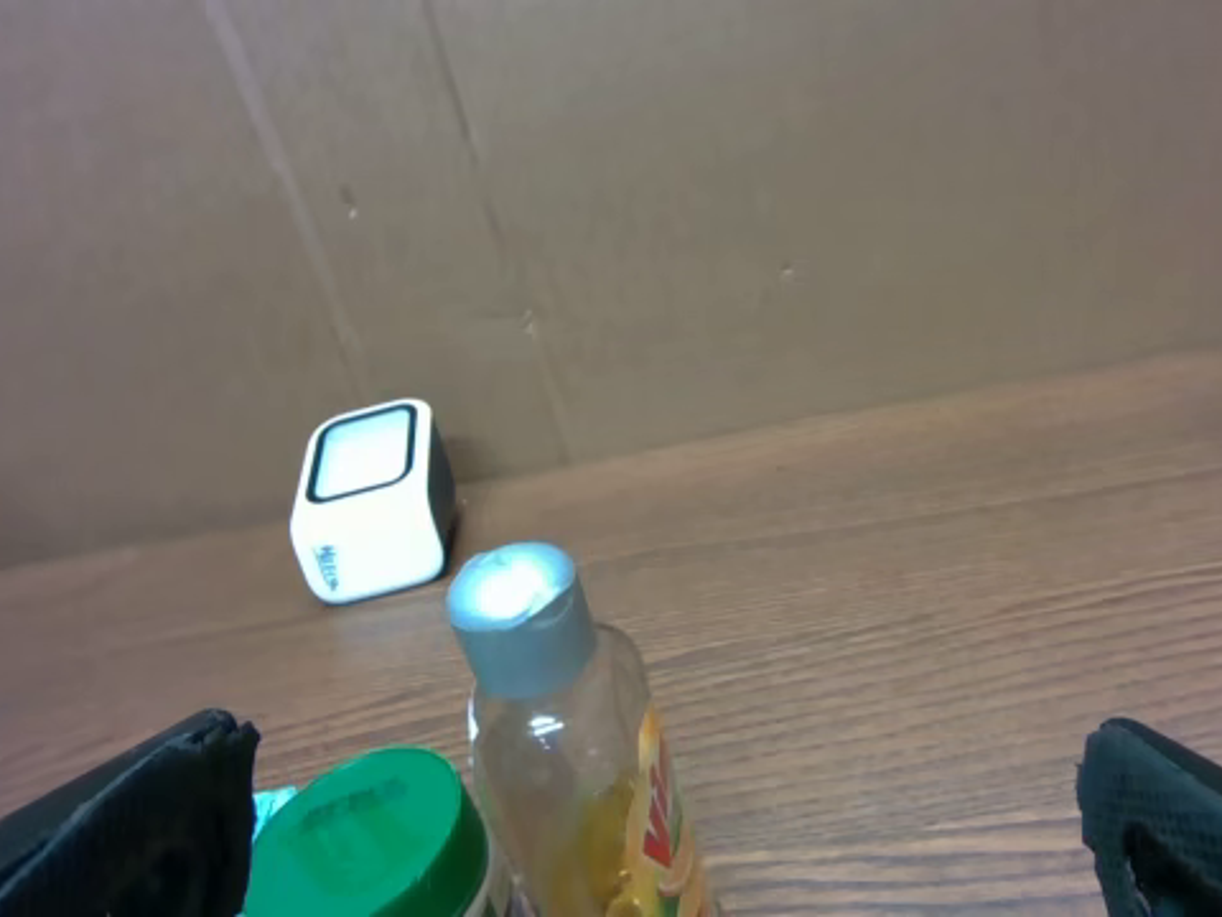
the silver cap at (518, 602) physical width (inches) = 1.2
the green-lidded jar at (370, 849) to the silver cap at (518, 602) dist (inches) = 4.2
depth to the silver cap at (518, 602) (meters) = 0.184
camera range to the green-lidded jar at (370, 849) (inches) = 9.2
